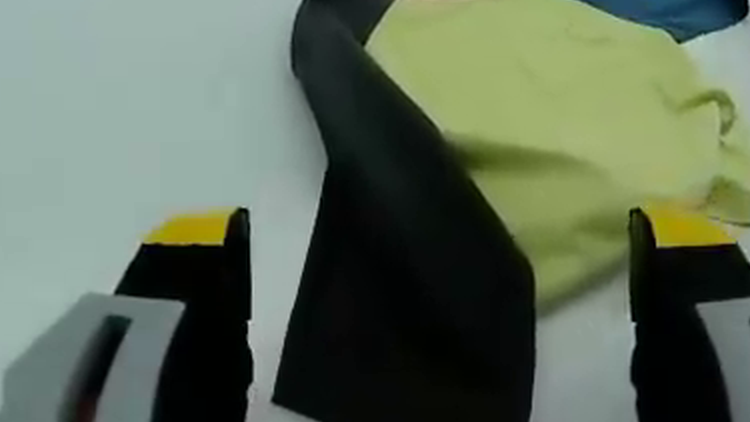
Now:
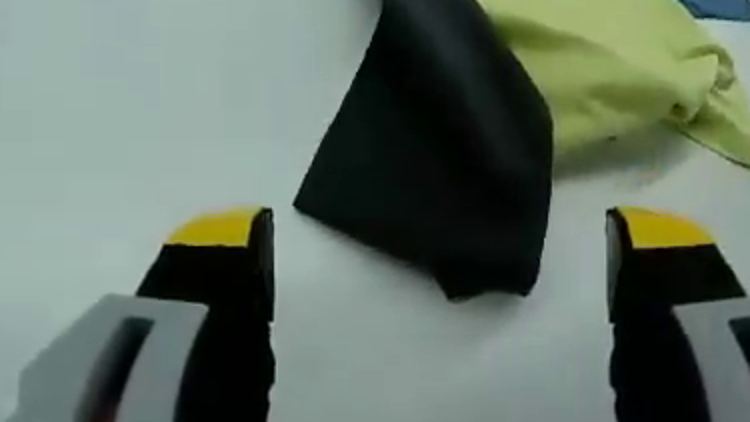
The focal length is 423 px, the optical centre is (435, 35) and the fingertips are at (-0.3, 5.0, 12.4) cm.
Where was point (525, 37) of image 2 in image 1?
[493, 161]
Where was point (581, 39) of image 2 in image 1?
[559, 155]
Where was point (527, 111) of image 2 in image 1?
[501, 255]
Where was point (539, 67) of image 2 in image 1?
[511, 200]
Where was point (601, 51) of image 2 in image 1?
[583, 168]
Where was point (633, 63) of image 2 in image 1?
[619, 178]
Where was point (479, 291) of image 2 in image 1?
out of view
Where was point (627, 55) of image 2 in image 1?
[612, 165]
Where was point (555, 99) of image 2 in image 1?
[532, 241]
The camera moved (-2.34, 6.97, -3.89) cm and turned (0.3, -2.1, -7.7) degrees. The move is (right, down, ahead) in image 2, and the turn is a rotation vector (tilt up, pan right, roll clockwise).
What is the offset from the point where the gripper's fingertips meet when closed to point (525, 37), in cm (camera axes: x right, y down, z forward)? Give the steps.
Match in image 1: (493, 161)
Lens distortion: small
Without the rotation = (493, 161) rotated by (-0.3, 2.1, 7.7) degrees = (491, 172)
Parallax in y = 172 - 37 = 135 px
Pixels from centre = 172 - 35 = 137 px
Depth = (focal length · move down - pixels from centre · move ahead) / parallax = (423 · 6.97 - 137 · (-3.89)) / 135 = (2948.31 - (-532.93)) / 135 = 3481.24 / 135 = 25.8 cm
Right of the camera = (x - centre x) · depth / focal length = (525 - 435) · 25.8 / 423 = 5.5 cm
Down from the camera = (y - centre y) · depth / focal length = (37 - 35) · 25.8 / 423 = 0.1 cm
Offset = (right, down, depth) - fingertips = (5.5, 0.1, 25.8) - (-0.3, 5.0, 12.4) = (5.8, -4.9, 13.4) cm
Is that point where the fingertips would close? no
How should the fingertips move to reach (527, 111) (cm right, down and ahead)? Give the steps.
Match in image 1: (501, 255)
Lens distortion: too large to triangulate
Estimated depth ≈ 20.0 cm
Right of the camera ≈ 4.5 cm
Down from the camera ≈ 3.6 cm
Offset = (right, down, depth) - fingertips = (4.5, 3.6, 20.0) - (-0.3, 5.0, 12.4) = (4.8, -1.4, 7.6) cm
Is that point where the fingertips would close? no
